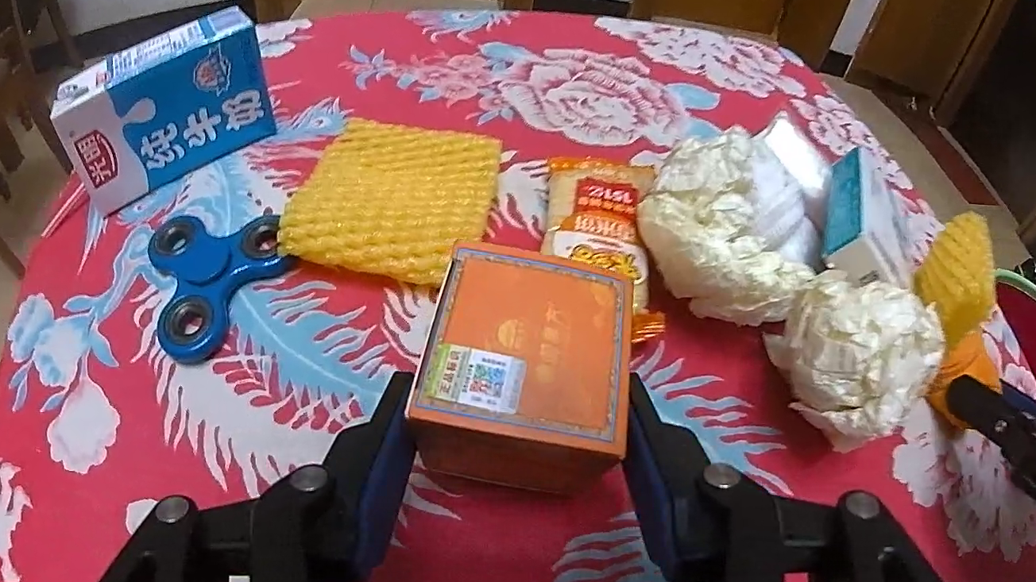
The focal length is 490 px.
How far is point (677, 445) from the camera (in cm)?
8.6
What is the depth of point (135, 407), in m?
0.128
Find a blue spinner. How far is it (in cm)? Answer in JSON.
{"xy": [210, 266], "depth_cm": 15.9}
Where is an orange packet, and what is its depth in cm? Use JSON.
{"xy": [595, 194], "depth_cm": 19.0}
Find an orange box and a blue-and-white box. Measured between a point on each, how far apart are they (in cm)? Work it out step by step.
Orange box: at (519, 391), depth ≈ 9.2 cm
Blue-and-white box: at (175, 101), depth ≈ 17.5 cm
Gap across the image ≈ 18.6 cm
Depth gap = 17.5 - 9.2 = 8.3 cm
Total distance = √(gap across the image² + depth gap²) = √(18.6² + 8.3²) = 20.4 cm
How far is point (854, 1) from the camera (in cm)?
152.4
